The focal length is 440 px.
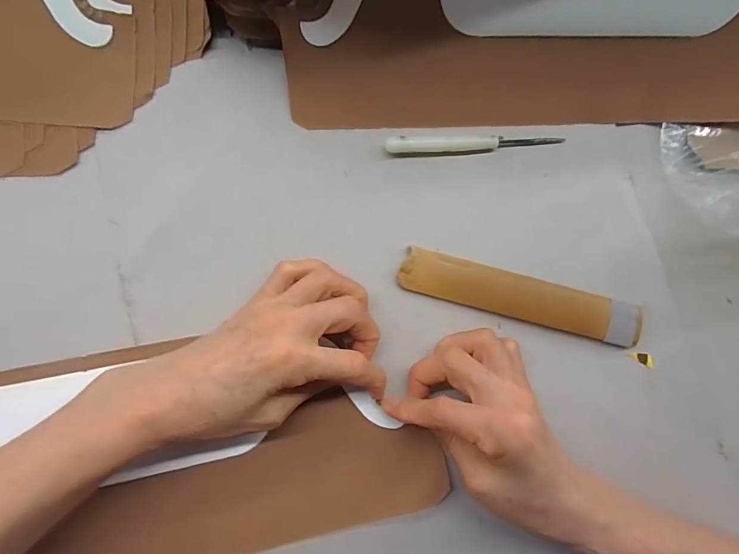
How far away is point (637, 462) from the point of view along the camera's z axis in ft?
0.97

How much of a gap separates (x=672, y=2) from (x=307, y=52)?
24.7 cm

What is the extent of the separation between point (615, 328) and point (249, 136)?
0.29m

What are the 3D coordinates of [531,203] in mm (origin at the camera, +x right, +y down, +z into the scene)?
(122, -55, 325)

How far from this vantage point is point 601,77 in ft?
1.05

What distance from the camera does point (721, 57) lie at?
312 millimetres

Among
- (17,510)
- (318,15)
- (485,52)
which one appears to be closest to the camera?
(17,510)

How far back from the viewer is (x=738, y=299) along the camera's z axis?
0.32m

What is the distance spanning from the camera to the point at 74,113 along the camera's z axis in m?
0.29

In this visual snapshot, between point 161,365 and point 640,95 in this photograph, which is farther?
point 640,95

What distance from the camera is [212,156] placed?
300 mm

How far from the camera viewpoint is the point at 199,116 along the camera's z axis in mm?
302

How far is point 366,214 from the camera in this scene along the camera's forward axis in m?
0.32

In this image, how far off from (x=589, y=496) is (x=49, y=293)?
350 millimetres

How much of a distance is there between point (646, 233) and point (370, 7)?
0.25 m

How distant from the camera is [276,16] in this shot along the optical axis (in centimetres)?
27.7

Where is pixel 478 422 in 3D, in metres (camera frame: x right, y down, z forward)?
(0.061, 0.081, 0.241)

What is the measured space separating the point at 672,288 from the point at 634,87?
0.500ft

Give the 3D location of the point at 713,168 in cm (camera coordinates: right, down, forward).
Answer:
(25.4, -8.0, 31.4)

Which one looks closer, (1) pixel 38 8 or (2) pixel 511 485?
(2) pixel 511 485

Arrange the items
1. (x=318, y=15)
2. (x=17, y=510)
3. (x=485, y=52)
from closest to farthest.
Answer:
(x=17, y=510) < (x=318, y=15) < (x=485, y=52)

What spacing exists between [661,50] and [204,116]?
329 mm

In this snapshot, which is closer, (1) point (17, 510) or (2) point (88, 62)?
(1) point (17, 510)
